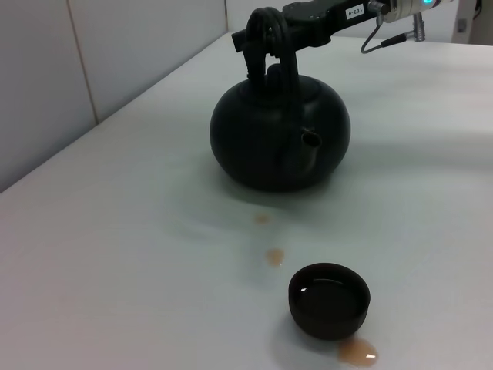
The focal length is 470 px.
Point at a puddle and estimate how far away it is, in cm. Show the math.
Pixel: (357, 353)
Edges: (339, 351), (377, 351)
Size in the image = 377 − 339 = 38 px
Actual size ≈ 2.4 cm
Distance = focal length × actual size / size in the image = 470 × 2.4 / 38 = 29.7 cm
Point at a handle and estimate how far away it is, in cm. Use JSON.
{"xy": [292, 77], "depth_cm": 39.1}
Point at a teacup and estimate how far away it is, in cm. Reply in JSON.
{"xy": [330, 299], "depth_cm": 32.0}
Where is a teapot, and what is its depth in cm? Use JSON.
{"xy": [277, 142], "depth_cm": 40.4}
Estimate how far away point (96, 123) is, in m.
0.603
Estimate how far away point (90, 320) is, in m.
0.334
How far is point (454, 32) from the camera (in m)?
0.807
